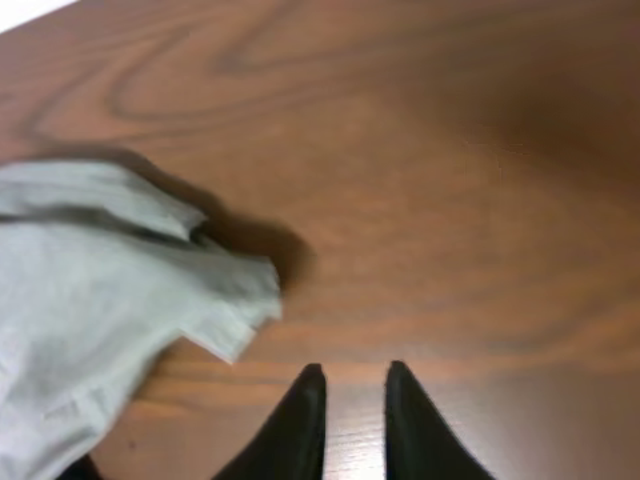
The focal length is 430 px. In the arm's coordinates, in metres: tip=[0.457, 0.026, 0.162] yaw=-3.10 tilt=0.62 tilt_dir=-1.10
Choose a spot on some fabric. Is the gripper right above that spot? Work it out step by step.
Fabric: pixel (76, 280)
Going straight down, the gripper lands at: (438, 332)
Offset right in the picture ≈ -0.271 m
Offset up in the picture ≈ 0.031 m
Picture right, in the arm's axes = (cos(yaw), sin(yaw)) = (cos(-3.10), sin(-3.10)) = (-0.999, -0.042)
Picture up, in the arm's axes = (-sin(yaw), cos(yaw)) = (0.042, -0.999)
Move = offset right × picture right + offset up × picture up = -0.271 × (-0.999, -0.042) + 0.031 × (0.042, -0.999) = (0.272, -0.020) m
Target = tip + move = (0.457, 0.026) + (0.272, -0.020) = (0.729, 0.006) m
Length of the move = √(0.272² + (-0.020)²) = 0.273 m
Lined up (within 0.02 m)? 0.273 ≥ 0.02, so no
